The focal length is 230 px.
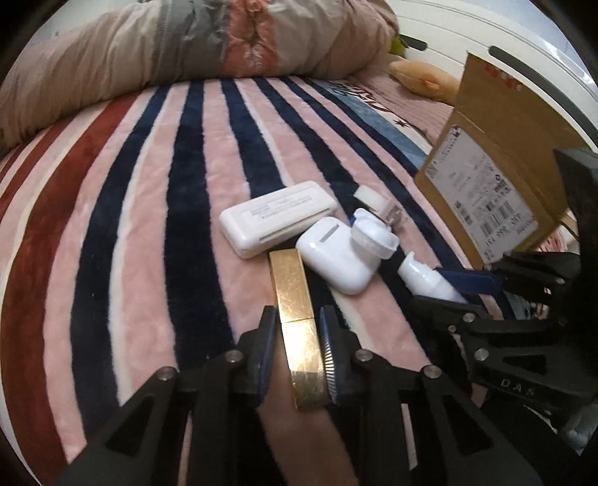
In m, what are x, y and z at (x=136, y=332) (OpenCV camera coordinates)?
(-0.086, 0.042, 0.094)

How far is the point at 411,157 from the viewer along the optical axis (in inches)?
11.26

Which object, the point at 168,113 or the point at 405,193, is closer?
the point at 405,193

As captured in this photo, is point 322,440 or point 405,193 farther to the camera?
point 405,193

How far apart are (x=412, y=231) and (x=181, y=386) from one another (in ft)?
0.662

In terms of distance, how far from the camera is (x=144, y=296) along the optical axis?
10.7 cm

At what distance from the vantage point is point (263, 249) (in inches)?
5.48

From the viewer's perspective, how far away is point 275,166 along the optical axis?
19.9 cm

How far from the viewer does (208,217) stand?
149mm

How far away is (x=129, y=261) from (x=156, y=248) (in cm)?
2.0

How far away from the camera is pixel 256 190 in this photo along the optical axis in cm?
17.5

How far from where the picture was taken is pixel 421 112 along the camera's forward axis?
0.359m

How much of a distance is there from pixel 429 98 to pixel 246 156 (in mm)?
472

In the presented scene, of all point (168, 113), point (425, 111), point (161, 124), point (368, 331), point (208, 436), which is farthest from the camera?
point (425, 111)

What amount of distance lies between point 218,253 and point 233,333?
0.051m

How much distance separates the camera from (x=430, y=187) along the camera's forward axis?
0.730 feet

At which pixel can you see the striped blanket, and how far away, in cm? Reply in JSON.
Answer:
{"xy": [150, 209], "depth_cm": 14.2}

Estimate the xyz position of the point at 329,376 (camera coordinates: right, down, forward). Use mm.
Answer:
(12, 46, 77)
